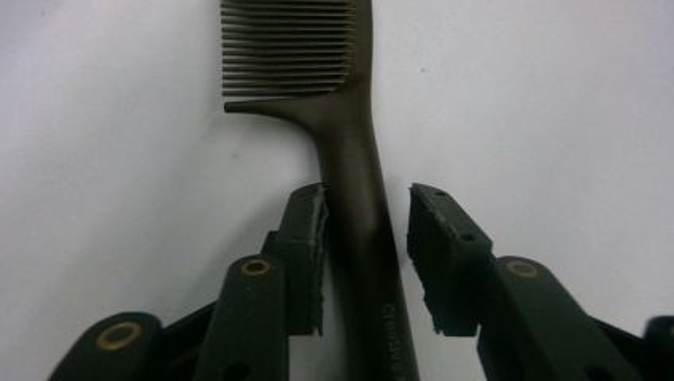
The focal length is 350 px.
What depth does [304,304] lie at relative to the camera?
0.222 ft

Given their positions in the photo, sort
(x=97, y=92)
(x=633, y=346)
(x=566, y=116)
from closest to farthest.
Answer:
(x=633, y=346)
(x=97, y=92)
(x=566, y=116)

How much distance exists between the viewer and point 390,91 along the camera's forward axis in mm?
122

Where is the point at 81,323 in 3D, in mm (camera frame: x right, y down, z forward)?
(-74, 39, 99)

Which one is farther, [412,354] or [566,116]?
[566,116]

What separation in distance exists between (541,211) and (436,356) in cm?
6.3

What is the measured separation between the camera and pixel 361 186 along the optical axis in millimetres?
89

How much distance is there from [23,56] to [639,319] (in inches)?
8.87

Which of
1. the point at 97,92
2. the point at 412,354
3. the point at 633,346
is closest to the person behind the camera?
the point at 633,346

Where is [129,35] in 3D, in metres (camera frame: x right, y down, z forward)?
(-0.068, -0.051, 0.113)

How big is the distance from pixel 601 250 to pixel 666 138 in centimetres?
5.5

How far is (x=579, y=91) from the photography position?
0.433ft

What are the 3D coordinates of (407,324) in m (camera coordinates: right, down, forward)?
(0.018, 0.034, 0.085)

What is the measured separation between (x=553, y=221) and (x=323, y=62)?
98mm

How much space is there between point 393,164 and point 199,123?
0.066 metres

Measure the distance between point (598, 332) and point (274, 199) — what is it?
8.6 cm

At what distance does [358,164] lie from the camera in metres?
0.090

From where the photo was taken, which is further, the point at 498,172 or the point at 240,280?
the point at 498,172

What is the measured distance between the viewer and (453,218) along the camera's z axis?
7.8 centimetres

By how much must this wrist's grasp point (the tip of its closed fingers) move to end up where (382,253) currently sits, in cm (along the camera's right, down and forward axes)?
(0.1, 0.9, -2.6)

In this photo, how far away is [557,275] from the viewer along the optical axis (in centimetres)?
12.0

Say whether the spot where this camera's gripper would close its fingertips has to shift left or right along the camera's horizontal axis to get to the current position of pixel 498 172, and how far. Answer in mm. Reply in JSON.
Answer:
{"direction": "right", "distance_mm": 48}

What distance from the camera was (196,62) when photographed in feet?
0.375

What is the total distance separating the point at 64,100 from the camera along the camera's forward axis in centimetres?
10.7

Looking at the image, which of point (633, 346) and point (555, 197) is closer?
point (633, 346)

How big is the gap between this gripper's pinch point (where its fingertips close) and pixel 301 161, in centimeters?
2.7

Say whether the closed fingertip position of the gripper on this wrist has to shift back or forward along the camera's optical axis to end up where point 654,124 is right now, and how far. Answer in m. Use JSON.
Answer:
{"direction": "forward", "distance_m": 0.022}
